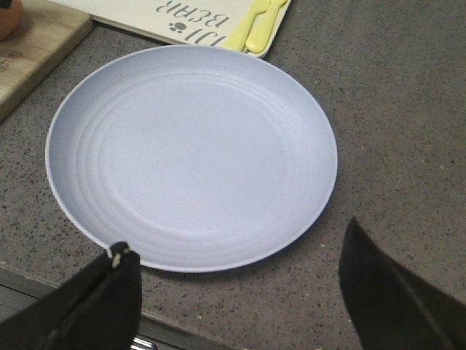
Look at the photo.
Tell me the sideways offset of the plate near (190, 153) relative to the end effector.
left 4.0 centimeters

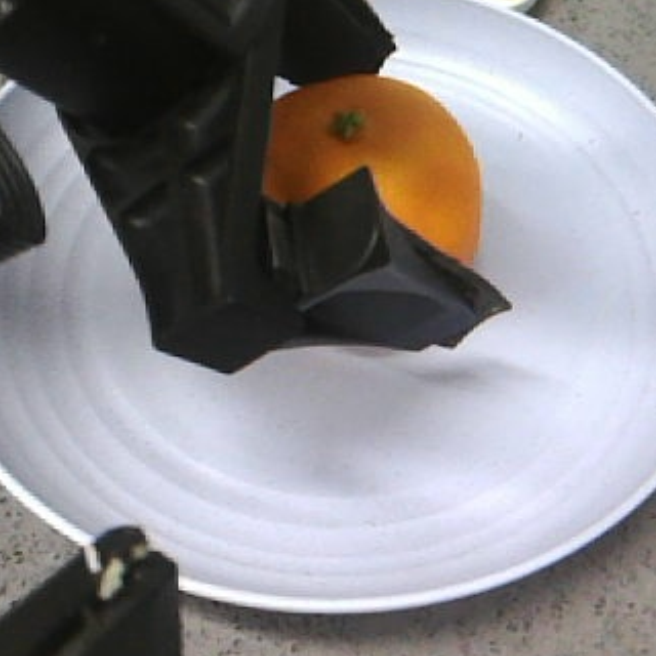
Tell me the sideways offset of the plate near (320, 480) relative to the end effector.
left 3.5 centimeters

